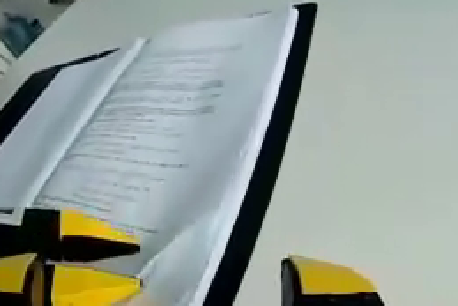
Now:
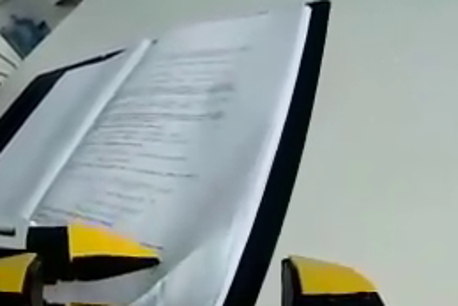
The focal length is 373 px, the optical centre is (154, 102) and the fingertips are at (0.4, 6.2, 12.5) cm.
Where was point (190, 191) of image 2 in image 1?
[181, 180]
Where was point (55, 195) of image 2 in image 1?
[54, 184]
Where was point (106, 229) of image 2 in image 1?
[101, 215]
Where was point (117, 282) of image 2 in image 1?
[108, 262]
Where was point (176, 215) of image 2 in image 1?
[167, 202]
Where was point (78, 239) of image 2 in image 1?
[70, 221]
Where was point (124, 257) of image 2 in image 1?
[116, 241]
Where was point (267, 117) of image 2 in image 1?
[254, 112]
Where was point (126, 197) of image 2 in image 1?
[121, 185]
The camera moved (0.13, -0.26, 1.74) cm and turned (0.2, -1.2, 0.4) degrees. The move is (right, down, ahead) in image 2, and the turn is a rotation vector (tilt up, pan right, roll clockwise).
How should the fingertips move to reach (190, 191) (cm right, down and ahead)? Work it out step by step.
Match in image 1: (181, 180)
Lens distortion: too large to triangulate
Estimated depth: about 21.4 cm
Right of the camera: about 2.1 cm
Down from the camera: about 5.3 cm
From the fingertips = (right, down, depth) - fingertips = (2.1, 5.3, 21.4) - (0.4, 6.2, 12.5) = (1.7, -0.9, 8.9) cm
Between the fingers? no
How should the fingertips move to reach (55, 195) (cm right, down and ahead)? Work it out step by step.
Match in image 1: (54, 184)
Lens distortion: small
Without the rotation = (54, 184) rotated by (-0.2, 1.2, -0.4) degrees = (63, 186)
Shift in y = 186 - 195 = -9 px, too small to triangulate
Estimated depth: about 28.5 cm
Right of the camera: about -7.9 cm
Down from the camera: about 7.5 cm
From the fingertips = (right, down, depth) - fingertips = (-7.9, 7.5, 28.5) - (0.4, 6.2, 12.5) = (-8.3, 1.3, 16.0) cm
Between the fingers? no
